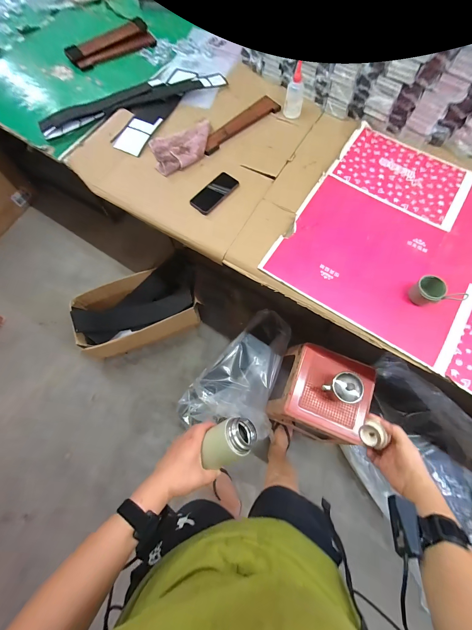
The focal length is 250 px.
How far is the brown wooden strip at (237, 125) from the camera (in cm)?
90.9
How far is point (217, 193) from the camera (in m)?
0.812
